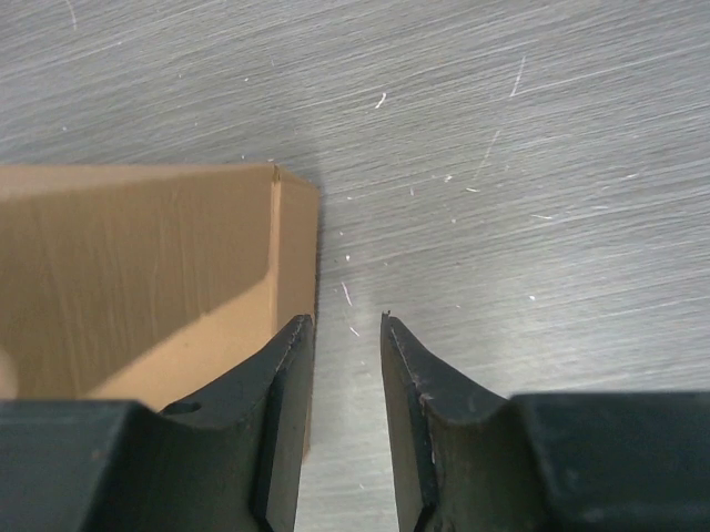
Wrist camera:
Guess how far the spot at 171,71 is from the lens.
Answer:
roughly 32.9 centimeters
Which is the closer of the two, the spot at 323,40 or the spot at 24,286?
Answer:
the spot at 24,286
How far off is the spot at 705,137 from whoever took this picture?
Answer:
roughly 26.9 centimeters
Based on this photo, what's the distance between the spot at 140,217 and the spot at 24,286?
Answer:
roughly 4.1 centimeters
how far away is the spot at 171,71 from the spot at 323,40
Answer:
roughly 11.9 centimeters
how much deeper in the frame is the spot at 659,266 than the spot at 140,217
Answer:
roughly 13.2 centimeters
